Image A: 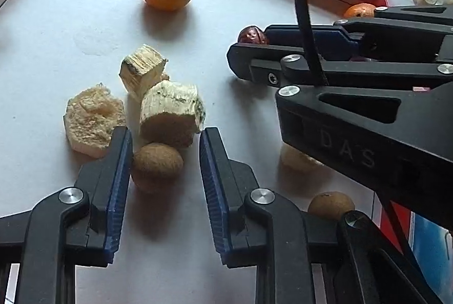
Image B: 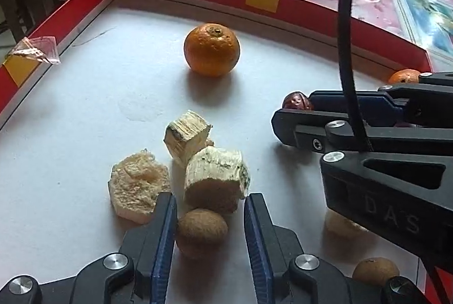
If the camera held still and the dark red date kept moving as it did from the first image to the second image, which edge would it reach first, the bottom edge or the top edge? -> the bottom edge
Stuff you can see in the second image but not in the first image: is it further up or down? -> up
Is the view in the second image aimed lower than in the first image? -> no
